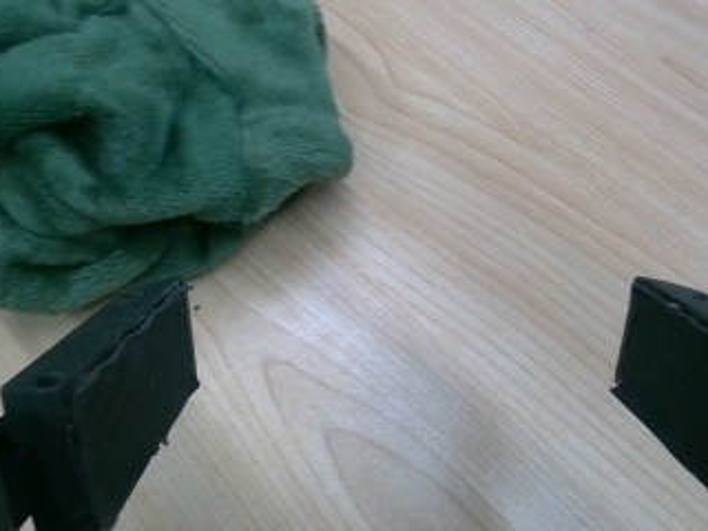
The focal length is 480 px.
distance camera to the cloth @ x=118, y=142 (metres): 0.126
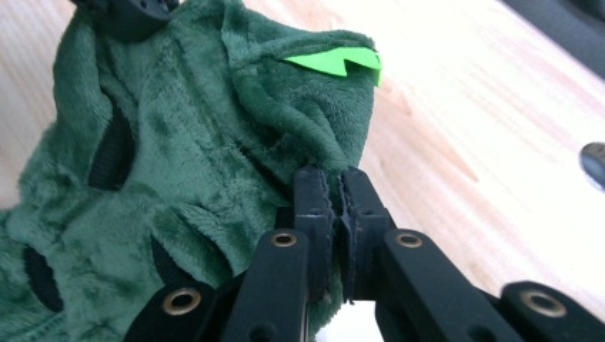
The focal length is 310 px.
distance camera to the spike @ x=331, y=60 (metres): 0.103
